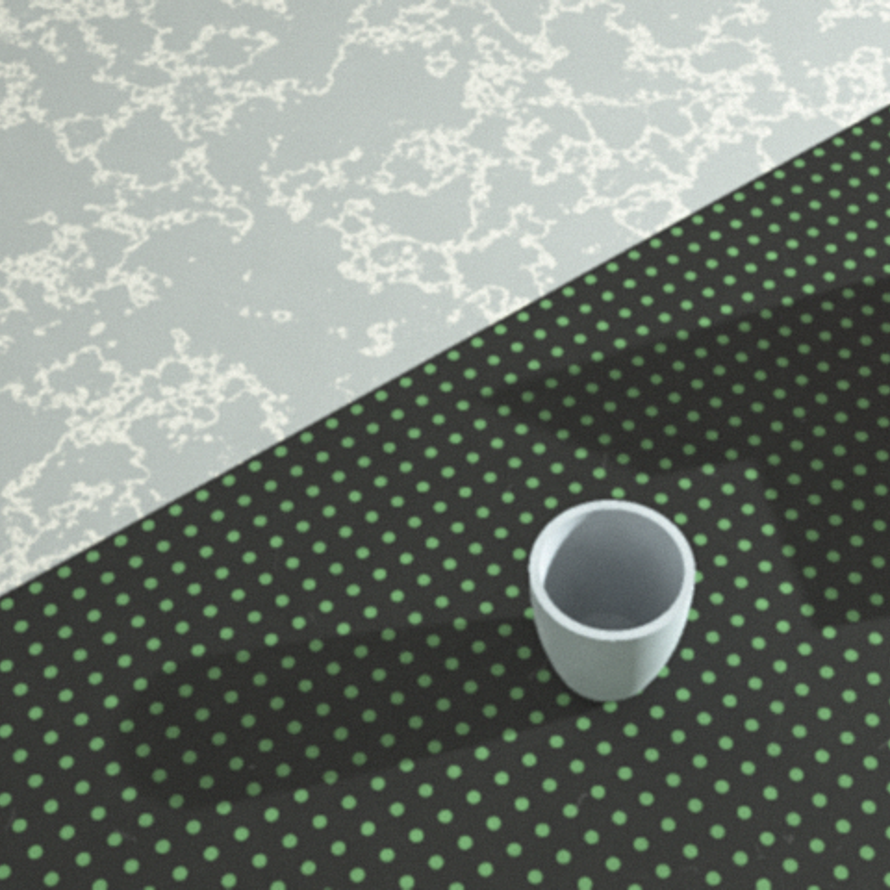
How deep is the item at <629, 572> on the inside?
0.05 m.
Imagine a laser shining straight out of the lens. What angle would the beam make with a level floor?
53°.
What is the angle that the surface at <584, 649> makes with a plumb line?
2°.
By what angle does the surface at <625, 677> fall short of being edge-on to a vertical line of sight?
9°.
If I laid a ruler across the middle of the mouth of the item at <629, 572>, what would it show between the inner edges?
0.05 m.
